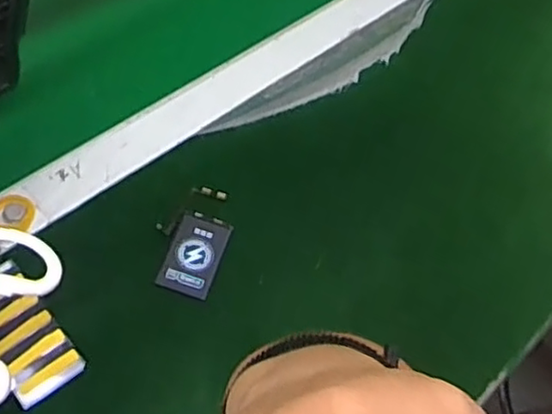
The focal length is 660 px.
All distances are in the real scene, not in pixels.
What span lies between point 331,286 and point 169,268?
0.385 feet

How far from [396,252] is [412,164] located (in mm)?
80

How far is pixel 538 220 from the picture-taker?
0.530 metres

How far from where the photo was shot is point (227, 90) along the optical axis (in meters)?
0.565

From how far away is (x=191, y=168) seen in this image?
519mm

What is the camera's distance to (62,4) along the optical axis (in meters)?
0.579

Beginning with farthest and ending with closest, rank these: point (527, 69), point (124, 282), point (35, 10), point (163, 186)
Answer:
1. point (527, 69)
2. point (35, 10)
3. point (163, 186)
4. point (124, 282)

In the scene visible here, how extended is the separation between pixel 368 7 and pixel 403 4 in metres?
0.035

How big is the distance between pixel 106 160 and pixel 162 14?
17.2 cm

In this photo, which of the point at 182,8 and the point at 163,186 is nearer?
the point at 163,186

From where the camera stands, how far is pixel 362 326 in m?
0.457

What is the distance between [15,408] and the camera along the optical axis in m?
0.406

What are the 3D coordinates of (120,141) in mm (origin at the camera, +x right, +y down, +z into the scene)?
(-124, -52, 523)

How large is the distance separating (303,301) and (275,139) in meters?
0.148

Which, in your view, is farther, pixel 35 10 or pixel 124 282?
pixel 35 10

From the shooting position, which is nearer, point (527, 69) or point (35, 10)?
point (35, 10)

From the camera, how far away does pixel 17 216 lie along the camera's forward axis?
46.8 centimetres

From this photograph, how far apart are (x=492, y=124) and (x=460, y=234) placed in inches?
4.50

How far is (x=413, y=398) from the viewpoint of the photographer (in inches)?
5.35

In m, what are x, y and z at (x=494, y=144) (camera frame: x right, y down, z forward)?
(0.180, -0.051, 0.557)

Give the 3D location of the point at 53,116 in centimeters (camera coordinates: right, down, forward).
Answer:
(-17.8, -7.3, 52.3)

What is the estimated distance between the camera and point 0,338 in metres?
0.423

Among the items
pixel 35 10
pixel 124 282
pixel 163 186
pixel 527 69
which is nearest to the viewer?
pixel 124 282
